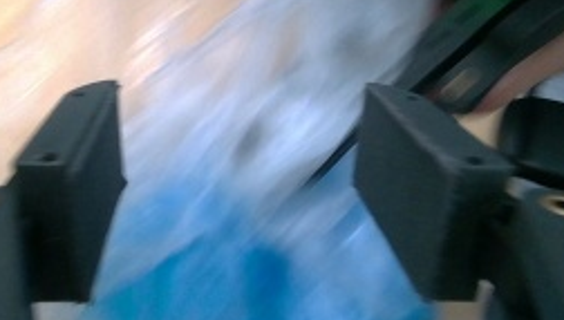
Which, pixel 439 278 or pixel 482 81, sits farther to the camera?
pixel 482 81

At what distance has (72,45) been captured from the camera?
1.412 feet

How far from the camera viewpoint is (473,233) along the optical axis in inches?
3.46

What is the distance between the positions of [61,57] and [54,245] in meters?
0.395

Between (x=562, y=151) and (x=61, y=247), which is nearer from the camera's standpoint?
(x=61, y=247)

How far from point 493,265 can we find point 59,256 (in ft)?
0.238

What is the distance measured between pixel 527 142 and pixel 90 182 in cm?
40.9

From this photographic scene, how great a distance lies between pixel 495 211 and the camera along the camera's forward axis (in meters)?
0.086

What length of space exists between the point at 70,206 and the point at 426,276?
6.5cm

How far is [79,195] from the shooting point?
78mm

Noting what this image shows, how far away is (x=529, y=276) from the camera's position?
7.6cm

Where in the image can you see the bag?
[265,90]

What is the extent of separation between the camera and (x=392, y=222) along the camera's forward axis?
109 millimetres

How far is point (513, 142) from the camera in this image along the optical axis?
42.5 cm

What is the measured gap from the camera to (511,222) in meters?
0.083

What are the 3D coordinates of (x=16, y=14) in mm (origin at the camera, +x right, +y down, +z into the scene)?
(-263, -144, 443)

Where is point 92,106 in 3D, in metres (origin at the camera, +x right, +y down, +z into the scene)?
(-0.039, -0.011, 0.095)

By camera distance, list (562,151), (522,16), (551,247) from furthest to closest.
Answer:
(562,151)
(522,16)
(551,247)
